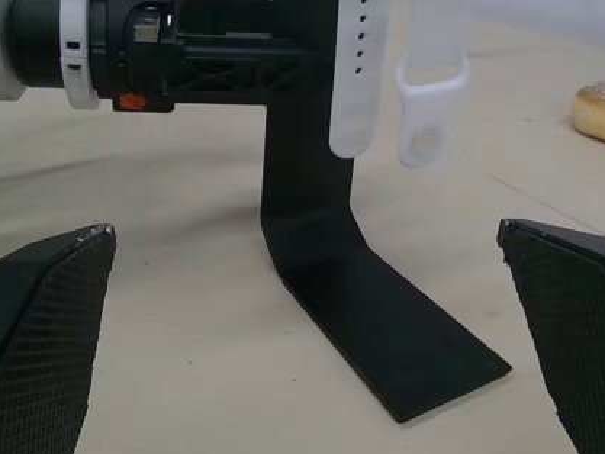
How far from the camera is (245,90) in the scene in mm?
232

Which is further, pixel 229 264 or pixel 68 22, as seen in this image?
pixel 229 264

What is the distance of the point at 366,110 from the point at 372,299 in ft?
0.28

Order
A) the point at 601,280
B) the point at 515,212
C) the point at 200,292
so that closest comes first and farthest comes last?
1. the point at 601,280
2. the point at 200,292
3. the point at 515,212

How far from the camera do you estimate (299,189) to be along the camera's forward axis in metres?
0.28

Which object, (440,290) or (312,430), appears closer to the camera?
(312,430)

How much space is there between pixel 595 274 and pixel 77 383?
0.07 m

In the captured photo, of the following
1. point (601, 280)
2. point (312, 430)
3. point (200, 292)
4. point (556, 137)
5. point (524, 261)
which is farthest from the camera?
point (556, 137)

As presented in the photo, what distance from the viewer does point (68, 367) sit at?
0.08 meters

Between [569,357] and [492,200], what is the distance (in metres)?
0.28

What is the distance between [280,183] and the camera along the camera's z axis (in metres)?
0.27

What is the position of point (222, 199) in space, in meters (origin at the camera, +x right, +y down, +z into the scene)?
(-0.047, -0.016, 0.327)

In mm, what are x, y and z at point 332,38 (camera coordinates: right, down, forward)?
(12, -76, 228)

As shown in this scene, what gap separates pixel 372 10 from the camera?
0.21 meters

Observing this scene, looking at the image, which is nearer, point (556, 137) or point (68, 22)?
point (68, 22)

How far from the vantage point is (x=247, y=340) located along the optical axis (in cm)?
23.4

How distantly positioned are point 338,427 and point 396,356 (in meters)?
0.04

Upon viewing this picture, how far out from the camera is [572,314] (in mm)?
86

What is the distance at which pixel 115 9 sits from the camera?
0.21m

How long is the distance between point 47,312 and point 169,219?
0.24 meters

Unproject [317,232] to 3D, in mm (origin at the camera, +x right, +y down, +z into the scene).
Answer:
(6, 3, 288)

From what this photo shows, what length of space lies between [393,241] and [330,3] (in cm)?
13.2

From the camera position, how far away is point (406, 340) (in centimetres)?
23.9
